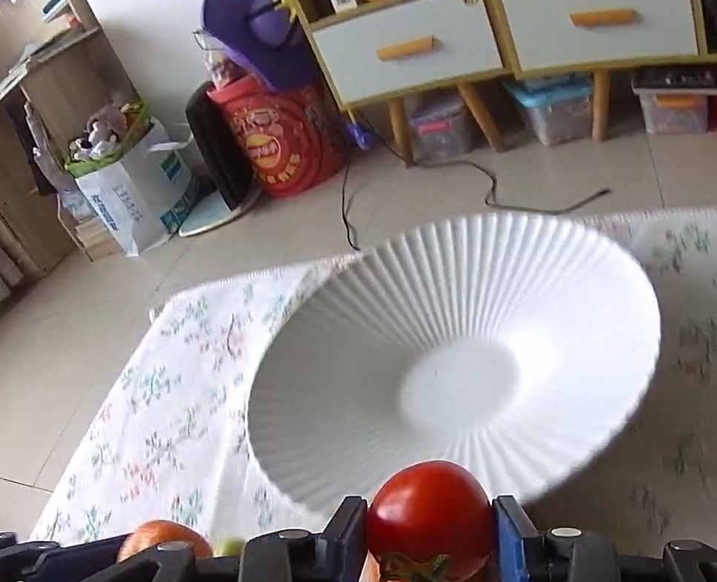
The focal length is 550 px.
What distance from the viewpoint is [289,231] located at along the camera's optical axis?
4.125 feet

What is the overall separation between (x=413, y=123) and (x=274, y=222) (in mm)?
406

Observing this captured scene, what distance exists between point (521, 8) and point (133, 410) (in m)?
0.93

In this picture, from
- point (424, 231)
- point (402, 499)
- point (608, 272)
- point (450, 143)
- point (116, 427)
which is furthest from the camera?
point (450, 143)

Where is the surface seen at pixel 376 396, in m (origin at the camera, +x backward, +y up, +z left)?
(-0.288, -0.055, -0.009)

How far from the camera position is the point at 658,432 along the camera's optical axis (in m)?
0.22

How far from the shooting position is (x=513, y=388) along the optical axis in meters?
0.26

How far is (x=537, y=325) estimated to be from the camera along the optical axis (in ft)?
0.90

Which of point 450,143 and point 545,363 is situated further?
point 450,143

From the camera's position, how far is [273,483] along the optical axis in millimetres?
226

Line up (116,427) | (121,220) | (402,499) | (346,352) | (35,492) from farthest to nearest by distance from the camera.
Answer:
(121,220), (35,492), (116,427), (346,352), (402,499)

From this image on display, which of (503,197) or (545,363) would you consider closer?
(545,363)

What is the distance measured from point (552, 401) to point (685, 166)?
0.90 meters

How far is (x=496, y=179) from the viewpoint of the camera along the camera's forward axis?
3.556 ft

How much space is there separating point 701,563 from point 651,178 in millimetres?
998

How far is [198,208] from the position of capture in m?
1.59

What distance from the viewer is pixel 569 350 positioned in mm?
249

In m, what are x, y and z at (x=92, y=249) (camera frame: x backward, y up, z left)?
(-1.734, 0.170, 0.910)

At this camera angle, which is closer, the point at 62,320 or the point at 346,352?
the point at 346,352

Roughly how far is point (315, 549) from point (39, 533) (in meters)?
0.37

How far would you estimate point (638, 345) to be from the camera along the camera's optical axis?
20.8 centimetres

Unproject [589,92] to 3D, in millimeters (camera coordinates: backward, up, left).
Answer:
(-1013, 427, -454)

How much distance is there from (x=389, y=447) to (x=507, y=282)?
0.12 m
